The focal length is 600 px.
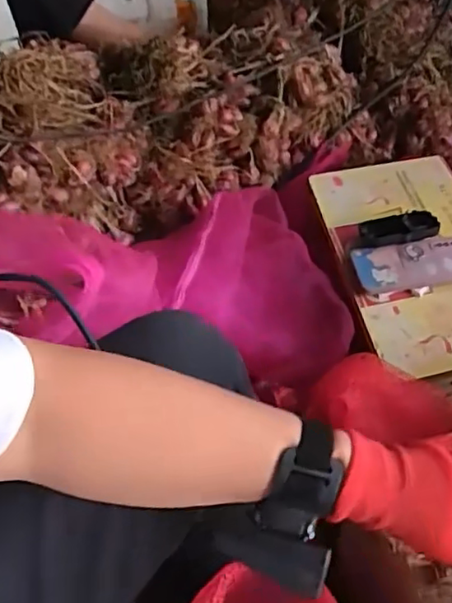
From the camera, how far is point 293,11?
1228 millimetres

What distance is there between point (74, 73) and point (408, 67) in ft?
2.07

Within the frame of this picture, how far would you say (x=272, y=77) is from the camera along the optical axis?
3.407 feet

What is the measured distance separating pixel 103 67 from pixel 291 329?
0.63 meters

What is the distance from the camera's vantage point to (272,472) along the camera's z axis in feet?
1.11

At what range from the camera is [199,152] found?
3.420 ft

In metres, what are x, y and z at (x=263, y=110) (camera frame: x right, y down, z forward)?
(0.072, -0.334, 1.048)

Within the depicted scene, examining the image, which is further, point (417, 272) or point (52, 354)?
point (417, 272)

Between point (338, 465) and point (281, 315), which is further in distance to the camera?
point (281, 315)

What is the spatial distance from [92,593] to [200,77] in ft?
2.95

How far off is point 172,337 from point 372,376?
0.30 meters

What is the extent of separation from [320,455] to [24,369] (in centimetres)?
16.6

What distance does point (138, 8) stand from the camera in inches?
57.24

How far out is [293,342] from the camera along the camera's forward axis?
81.0 cm

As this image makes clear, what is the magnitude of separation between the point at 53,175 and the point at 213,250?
0.28 meters

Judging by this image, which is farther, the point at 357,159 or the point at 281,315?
the point at 357,159

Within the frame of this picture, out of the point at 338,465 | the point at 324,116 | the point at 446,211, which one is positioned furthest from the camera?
the point at 324,116

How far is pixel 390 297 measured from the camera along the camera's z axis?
2.674 ft

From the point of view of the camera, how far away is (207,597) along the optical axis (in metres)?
0.41

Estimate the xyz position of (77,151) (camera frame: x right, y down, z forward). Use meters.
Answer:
(-0.225, -0.237, 0.980)

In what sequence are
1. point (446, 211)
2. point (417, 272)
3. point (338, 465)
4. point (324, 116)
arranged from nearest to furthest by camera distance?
point (338, 465), point (417, 272), point (446, 211), point (324, 116)

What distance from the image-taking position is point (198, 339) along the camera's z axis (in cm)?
44.8

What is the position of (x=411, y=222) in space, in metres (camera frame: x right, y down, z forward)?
(0.275, -0.116, 0.857)
